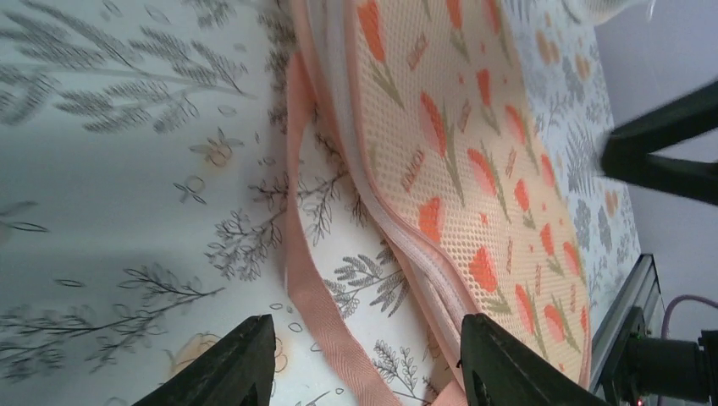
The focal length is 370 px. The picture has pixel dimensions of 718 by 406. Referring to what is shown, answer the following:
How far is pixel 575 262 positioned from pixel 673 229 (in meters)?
0.498

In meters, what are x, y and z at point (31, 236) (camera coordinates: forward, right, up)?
(0.092, -0.083, -0.009)

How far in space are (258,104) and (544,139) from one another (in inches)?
12.44

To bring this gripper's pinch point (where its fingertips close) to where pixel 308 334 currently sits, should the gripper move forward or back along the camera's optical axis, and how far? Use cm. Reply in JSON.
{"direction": "forward", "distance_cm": 4.9}

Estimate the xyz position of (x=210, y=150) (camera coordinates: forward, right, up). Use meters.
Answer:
(0.127, -0.052, 0.018)

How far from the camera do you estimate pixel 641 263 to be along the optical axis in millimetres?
626

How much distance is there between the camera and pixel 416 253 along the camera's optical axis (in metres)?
0.157

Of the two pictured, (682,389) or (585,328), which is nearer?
(585,328)

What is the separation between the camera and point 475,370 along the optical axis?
3.26 inches

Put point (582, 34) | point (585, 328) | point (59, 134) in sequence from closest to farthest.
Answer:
1. point (59, 134)
2. point (585, 328)
3. point (582, 34)

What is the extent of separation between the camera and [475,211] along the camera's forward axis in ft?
0.615

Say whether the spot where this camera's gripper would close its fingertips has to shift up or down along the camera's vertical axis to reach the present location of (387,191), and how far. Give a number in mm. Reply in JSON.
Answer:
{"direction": "up", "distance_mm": 38}

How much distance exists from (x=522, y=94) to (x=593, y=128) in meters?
0.335

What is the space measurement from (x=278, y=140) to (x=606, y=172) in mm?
120

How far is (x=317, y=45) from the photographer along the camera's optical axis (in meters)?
0.131

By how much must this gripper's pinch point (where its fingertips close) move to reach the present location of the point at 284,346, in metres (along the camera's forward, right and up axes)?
(0.041, -0.030, -0.020)

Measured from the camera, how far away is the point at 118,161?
0.353 feet

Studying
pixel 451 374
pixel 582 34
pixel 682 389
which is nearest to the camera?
pixel 451 374

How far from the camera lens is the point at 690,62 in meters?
0.560

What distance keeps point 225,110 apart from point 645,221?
75.3 centimetres

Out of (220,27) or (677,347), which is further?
(677,347)

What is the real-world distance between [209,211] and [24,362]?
5.9cm

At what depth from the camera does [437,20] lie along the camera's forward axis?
0.580 feet

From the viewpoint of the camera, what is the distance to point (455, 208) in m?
0.173

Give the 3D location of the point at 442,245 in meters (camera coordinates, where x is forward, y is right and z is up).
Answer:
(0.162, 0.036, -0.019)

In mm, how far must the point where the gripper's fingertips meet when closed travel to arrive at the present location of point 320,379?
64

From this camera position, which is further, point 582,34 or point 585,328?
point 582,34
